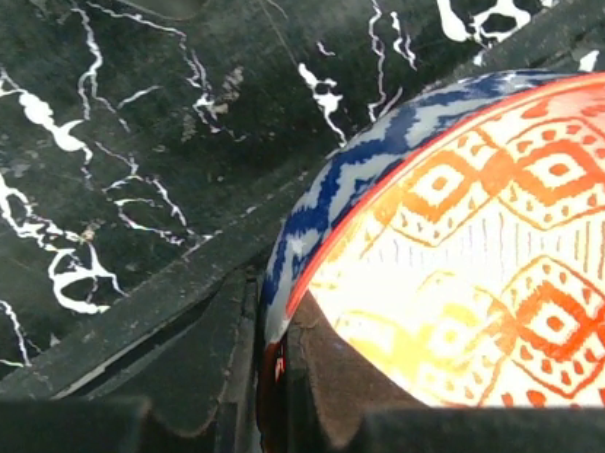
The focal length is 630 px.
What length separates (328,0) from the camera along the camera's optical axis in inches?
9.87

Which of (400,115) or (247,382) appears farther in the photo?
(400,115)

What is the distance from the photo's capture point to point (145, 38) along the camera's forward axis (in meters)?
0.23

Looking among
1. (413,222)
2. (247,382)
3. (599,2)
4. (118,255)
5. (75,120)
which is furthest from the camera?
(599,2)

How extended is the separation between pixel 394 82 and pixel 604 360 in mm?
152

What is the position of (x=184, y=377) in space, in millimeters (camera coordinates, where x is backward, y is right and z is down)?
(-86, -16, 21)

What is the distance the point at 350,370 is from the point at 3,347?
238 millimetres

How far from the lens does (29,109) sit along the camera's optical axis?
0.763 ft

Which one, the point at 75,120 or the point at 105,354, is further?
the point at 105,354

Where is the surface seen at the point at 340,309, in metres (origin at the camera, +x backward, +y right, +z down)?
(-0.167, 0.010, 0.022)

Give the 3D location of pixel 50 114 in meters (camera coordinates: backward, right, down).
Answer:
(-0.236, -0.096, -0.043)

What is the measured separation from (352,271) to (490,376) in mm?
54

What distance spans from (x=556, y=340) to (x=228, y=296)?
10.1cm

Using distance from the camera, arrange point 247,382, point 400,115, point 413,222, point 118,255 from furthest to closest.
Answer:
1. point 118,255
2. point 413,222
3. point 400,115
4. point 247,382

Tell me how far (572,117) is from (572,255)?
45mm

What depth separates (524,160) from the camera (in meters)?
0.16

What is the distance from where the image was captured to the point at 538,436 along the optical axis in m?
0.03

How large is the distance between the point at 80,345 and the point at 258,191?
0.365 feet

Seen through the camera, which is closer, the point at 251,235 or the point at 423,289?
the point at 423,289

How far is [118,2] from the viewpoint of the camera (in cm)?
22.5

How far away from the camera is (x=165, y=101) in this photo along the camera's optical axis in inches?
9.78

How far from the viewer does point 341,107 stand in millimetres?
276

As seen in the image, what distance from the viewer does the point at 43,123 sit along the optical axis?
9.32 inches
